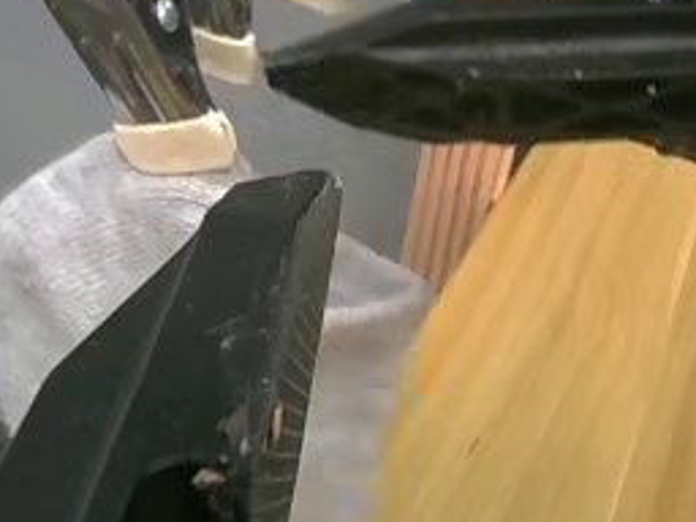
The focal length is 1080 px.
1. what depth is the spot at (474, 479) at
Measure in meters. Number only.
0.408
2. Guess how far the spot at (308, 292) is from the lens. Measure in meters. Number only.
0.085
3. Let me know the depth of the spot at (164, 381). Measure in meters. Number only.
0.069
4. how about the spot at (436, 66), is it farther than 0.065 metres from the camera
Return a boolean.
true
